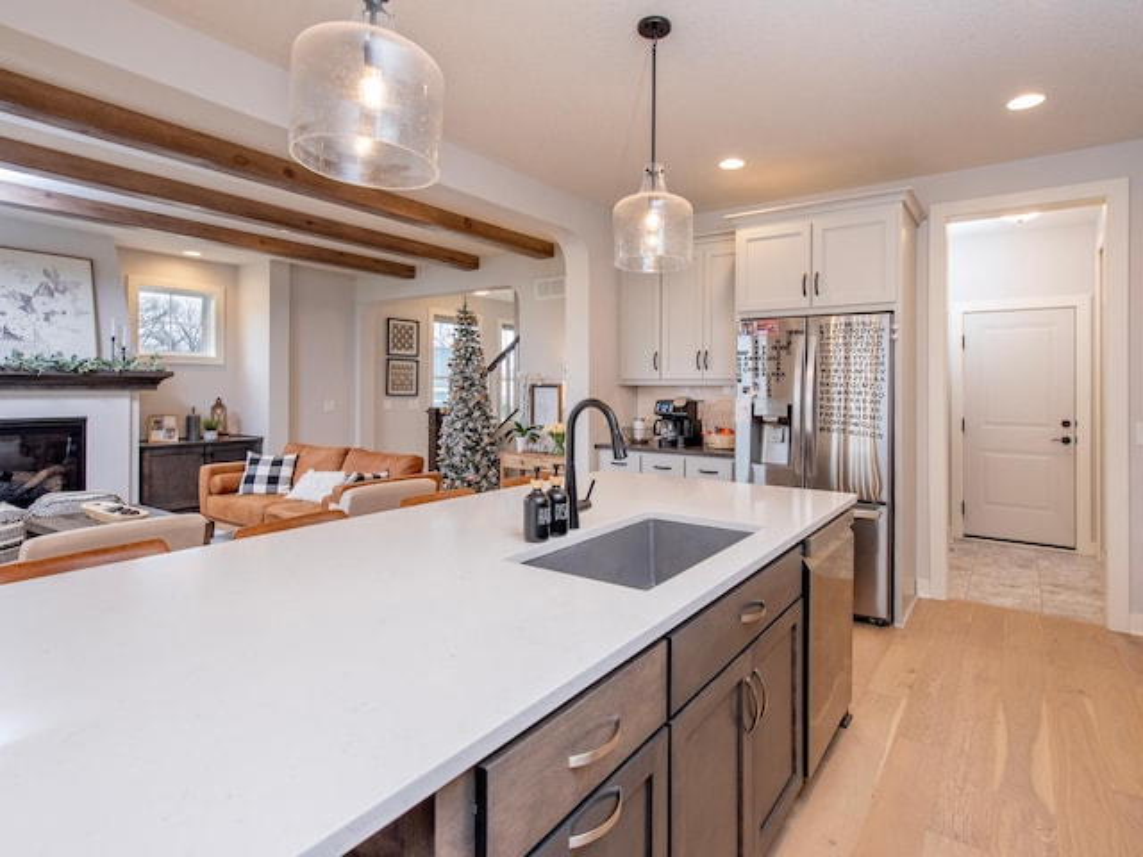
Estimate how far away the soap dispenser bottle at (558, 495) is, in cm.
179.4
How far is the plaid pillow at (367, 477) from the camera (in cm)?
485.9
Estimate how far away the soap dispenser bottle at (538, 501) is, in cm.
173.5
